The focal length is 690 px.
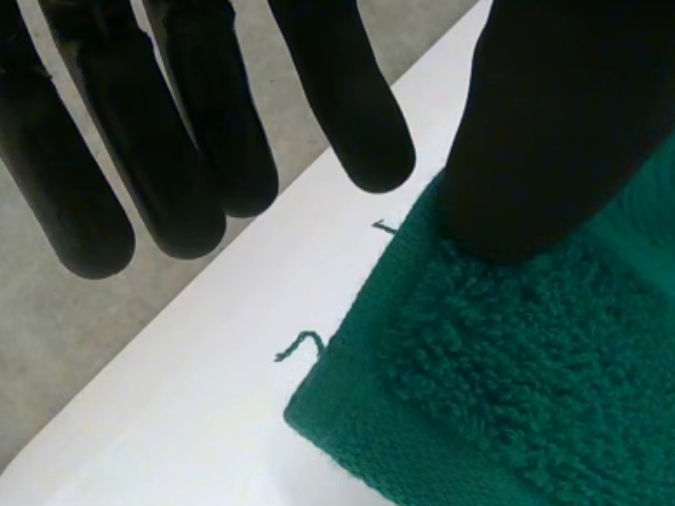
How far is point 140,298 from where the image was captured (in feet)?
2.179

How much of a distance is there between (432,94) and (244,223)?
8.71 inches

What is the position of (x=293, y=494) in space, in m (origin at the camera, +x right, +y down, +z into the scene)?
(-0.021, 0.111, 0.310)

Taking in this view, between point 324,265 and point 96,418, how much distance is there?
25.6 centimetres

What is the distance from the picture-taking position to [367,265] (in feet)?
1.418

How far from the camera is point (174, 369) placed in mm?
525

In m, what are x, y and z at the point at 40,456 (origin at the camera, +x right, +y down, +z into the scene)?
(-0.270, 0.186, 0.595)

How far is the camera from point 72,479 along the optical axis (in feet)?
1.645

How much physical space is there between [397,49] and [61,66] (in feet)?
1.076

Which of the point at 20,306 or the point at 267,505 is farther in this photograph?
the point at 20,306

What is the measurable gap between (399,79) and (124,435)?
440 millimetres

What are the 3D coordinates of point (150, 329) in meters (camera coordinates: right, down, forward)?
(-0.183, 0.075, 0.652)

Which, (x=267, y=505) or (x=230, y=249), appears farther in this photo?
(x=230, y=249)

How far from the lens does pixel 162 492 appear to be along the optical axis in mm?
390

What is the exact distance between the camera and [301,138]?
689 mm

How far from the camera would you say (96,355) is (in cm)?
66.0

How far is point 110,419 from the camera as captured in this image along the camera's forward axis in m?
0.541

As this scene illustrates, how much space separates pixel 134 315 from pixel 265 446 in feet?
1.158

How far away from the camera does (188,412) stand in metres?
0.447

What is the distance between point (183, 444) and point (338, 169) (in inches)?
11.71
